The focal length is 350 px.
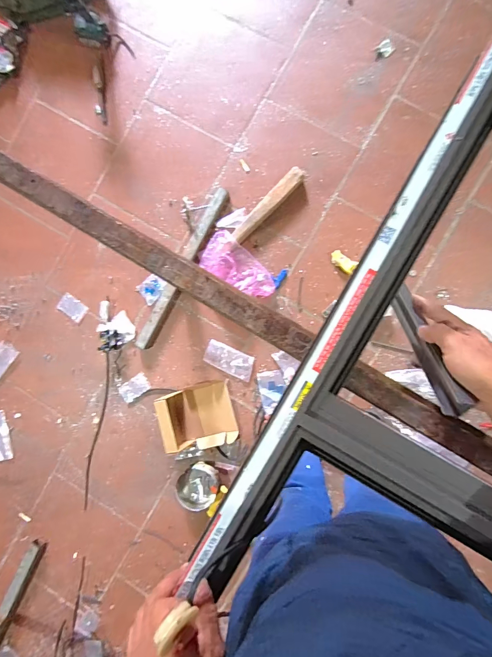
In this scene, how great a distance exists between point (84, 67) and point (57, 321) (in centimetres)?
99.1

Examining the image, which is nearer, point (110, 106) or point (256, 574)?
point (256, 574)

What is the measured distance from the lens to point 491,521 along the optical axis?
1.165 feet

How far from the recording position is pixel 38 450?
1355 mm

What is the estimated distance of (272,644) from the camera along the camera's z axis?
309mm

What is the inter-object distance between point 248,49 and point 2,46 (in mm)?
970

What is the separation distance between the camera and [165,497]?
4.191ft

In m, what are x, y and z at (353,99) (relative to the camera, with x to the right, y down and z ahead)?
(0.380, -0.810, 1.251)

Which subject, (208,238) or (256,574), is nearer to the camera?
(256,574)

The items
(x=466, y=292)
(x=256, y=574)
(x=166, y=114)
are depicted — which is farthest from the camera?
(x=166, y=114)

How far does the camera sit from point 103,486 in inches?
51.74

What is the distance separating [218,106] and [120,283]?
746 mm

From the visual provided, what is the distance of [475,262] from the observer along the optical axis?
1.196 meters

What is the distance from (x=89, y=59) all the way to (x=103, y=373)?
120.6cm

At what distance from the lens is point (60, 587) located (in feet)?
4.311

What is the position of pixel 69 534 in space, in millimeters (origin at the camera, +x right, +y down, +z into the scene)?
(-661, 773, 1328)

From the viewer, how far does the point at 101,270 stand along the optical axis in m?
1.336

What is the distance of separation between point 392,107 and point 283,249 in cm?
62.3

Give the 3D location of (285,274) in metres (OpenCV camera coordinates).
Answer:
(0.141, -0.193, 1.261)

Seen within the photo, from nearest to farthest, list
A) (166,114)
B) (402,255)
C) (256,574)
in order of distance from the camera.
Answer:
(402,255)
(256,574)
(166,114)

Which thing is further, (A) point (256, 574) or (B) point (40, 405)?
(B) point (40, 405)

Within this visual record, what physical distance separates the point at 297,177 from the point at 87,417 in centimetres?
116.9

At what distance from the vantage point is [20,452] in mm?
1368
